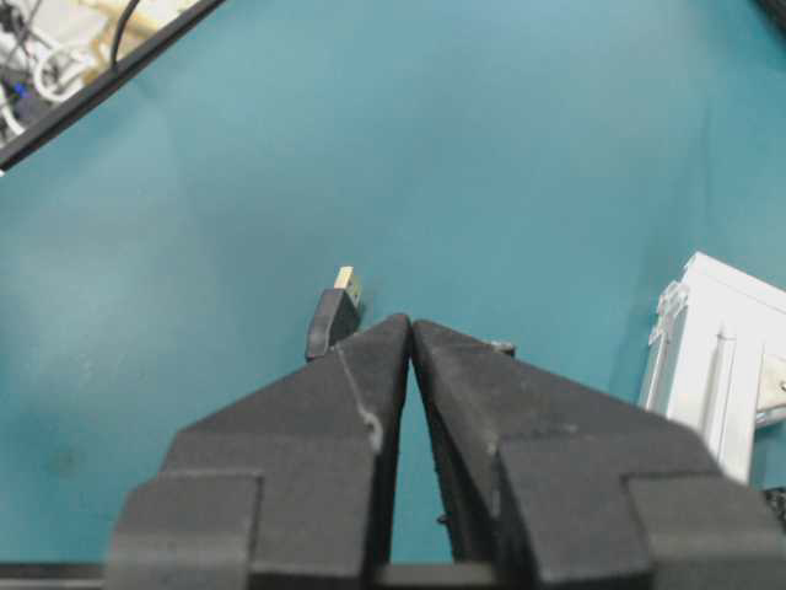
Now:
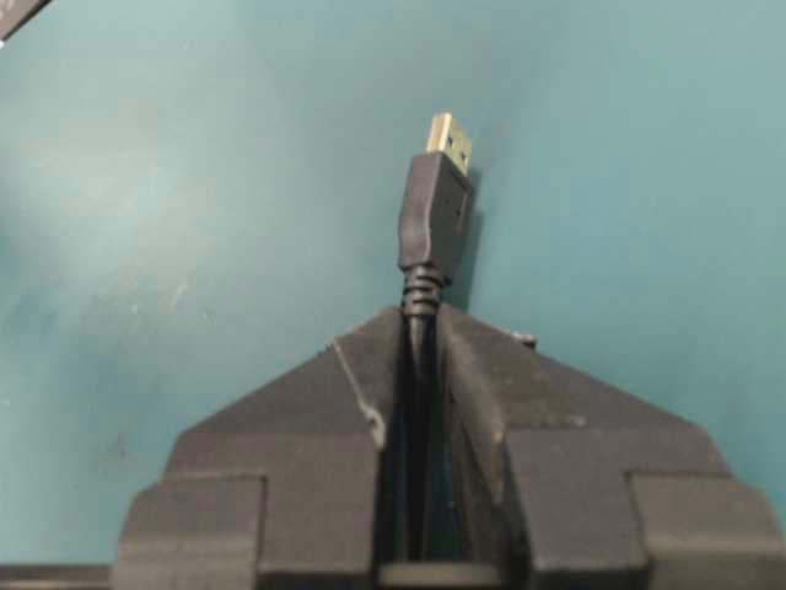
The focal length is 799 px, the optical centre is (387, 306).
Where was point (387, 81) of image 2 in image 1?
[297, 300]
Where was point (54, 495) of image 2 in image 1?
[60, 517]
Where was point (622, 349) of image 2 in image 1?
[421, 470]
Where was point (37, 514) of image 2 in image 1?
[48, 527]
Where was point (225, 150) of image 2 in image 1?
[192, 327]
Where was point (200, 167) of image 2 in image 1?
[176, 335]
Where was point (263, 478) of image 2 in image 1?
on the gripper
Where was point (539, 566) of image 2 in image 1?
on the gripper
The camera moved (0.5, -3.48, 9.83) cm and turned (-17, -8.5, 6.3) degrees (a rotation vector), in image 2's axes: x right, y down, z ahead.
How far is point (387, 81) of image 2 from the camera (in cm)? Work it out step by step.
Match in image 1: (297, 300)
Lens distortion: small
With the camera's turn undone = (297, 300) rotated by (17, 8.5, -6.3) degrees = (402, 60)
Disparity in y = 60 - 81 = -21 px
Pixels from centre = 60 - 306 = -246 px
Depth = (focal length * move down - pixels from centre * move ahead) / disparity = (799 * (-3.48) - (-246) * 9.83) / (-21) = (-2780.52 - (-2418.18)) / (-21) = -362.34 / (-21) = 17.3 cm
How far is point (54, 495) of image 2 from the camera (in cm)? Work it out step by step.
Match in image 1: (60, 517)
Lens distortion: small
With the camera's turn undone = (60, 517) rotated by (17, 8.5, -6.3) degrees = (211, 297)
Disparity in y = 297 - 495 = -198 px
Pixels from centre = 297 - 306 = -9 px
Depth = (focal length * move down - pixels from centre * move ahead) / disparity = (799 * (-3.48) - (-9) * 9.83) / (-198) = (-2780.52 - (-88.47)) / (-198) = -2692.05 / (-198) = 13.6 cm
